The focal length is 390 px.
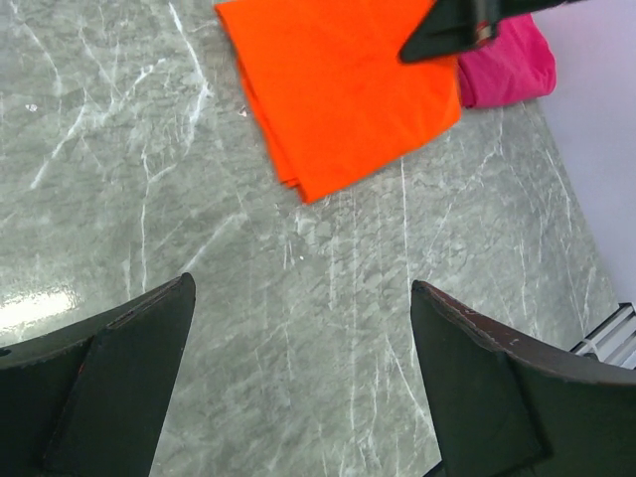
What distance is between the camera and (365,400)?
1.271 feet

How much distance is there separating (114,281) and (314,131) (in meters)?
0.234

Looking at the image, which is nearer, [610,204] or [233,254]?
[233,254]

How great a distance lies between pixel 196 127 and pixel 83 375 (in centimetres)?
32.3

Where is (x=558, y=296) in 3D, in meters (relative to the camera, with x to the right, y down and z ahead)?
(0.379, 0.087, 0.602)

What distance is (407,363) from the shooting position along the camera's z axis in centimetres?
42.5

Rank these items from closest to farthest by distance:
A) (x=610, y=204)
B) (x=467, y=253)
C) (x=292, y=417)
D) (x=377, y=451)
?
1. (x=292, y=417)
2. (x=377, y=451)
3. (x=467, y=253)
4. (x=610, y=204)

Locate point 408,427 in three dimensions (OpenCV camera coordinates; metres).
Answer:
(0.097, 0.196, 0.406)

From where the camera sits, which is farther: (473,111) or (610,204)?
(610,204)

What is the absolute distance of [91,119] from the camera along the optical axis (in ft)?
1.056

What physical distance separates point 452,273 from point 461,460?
0.420 meters

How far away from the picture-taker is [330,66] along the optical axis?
407 mm

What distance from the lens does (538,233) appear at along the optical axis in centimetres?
61.3

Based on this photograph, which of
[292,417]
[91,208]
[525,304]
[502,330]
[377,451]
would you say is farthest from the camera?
[525,304]

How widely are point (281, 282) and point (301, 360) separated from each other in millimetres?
75

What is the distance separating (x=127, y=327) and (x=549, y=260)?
66.0 cm

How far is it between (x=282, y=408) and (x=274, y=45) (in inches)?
13.79

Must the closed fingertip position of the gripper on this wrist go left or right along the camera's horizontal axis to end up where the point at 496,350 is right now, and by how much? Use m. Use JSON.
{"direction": "right", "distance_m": 0.044}

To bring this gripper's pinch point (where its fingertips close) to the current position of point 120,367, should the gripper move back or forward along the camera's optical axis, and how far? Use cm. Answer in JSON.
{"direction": "back", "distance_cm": 5.5}

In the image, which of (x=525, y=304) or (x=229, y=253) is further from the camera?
(x=525, y=304)

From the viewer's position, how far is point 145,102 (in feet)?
1.140

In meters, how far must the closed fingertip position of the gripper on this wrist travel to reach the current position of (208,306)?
0.207

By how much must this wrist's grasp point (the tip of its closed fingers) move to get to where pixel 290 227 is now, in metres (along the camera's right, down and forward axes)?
(-0.020, -0.032, 0.243)

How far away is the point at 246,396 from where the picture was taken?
1.088 ft

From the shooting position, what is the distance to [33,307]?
10.73 inches

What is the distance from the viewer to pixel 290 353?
36.0cm

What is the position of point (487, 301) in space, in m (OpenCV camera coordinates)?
(0.227, 0.080, 0.513)
